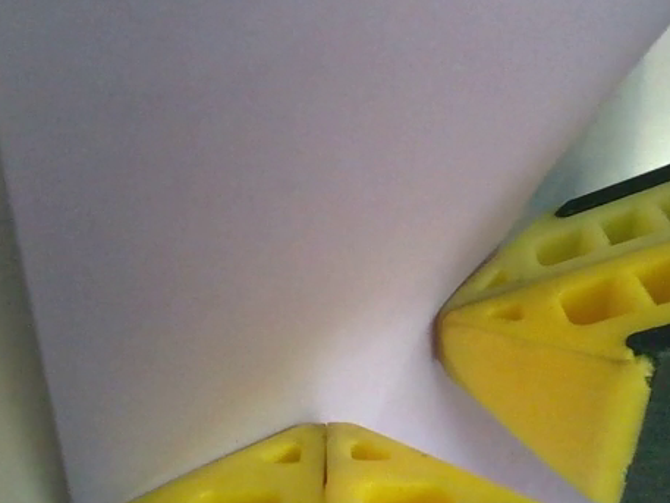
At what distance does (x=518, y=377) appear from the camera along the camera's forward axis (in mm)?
105

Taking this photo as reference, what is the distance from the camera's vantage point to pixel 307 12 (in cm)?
7.6

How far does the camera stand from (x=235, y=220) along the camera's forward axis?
75mm

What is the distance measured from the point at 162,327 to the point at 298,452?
0.03 meters

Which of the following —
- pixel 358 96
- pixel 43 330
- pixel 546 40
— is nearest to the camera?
pixel 43 330

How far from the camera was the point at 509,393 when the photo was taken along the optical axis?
10.8 centimetres

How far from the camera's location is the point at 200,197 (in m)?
0.07

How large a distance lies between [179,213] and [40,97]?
20mm

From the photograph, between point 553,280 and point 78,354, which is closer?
point 78,354

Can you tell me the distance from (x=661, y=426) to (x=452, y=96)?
0.214 feet

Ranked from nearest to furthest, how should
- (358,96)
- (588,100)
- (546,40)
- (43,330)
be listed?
(43,330) < (358,96) < (546,40) < (588,100)

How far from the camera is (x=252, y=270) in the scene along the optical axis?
7.9 centimetres

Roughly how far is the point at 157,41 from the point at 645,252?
0.09 metres

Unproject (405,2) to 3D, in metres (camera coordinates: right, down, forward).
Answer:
(0.011, -0.040, 0.091)

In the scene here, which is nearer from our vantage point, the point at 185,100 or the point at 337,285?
the point at 185,100

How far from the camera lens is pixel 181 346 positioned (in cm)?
7.2

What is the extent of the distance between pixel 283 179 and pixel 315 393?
3.7 cm

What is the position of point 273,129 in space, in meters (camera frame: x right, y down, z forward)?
(-0.008, -0.016, 0.076)

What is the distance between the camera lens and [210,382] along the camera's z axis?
0.253ft

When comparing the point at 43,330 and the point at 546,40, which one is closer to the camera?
the point at 43,330

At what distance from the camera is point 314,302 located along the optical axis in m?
0.09

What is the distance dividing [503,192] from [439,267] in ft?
0.09

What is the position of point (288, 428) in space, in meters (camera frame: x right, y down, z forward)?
(-0.007, 0.028, 0.090)
